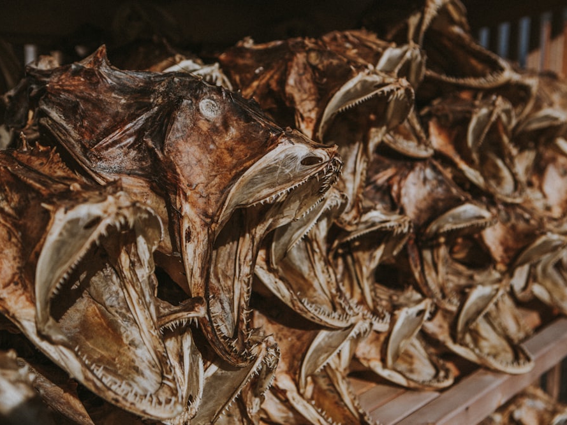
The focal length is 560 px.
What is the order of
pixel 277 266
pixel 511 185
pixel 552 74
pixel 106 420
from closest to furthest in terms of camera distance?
pixel 106 420, pixel 277 266, pixel 511 185, pixel 552 74

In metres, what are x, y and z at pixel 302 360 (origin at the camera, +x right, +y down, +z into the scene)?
(0.03, 0.22, 0.83)

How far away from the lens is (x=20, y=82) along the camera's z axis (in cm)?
72

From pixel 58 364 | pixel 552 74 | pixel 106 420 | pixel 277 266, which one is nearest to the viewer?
pixel 58 364

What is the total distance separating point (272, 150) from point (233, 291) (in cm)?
18

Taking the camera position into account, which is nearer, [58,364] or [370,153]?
[58,364]

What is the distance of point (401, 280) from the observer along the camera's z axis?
1.15m

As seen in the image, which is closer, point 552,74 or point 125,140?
point 125,140

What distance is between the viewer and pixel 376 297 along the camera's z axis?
1041 millimetres

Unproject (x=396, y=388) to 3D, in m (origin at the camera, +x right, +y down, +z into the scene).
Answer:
(0.21, 0.34, 1.07)

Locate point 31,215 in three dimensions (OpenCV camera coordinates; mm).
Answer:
(-225, 3, 503)

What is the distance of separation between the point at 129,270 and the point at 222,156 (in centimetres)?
15

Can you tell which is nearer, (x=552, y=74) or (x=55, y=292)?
(x=55, y=292)

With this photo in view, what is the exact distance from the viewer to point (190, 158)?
0.60m

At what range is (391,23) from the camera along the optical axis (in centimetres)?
115

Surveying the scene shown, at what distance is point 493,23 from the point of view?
5.96 ft

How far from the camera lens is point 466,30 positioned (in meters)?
1.25

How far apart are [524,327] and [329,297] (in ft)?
2.56

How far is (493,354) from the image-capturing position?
3.99 feet

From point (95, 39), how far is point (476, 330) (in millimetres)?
986

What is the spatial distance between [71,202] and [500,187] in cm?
104

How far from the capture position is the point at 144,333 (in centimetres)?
55

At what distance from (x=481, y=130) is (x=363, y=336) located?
55 cm
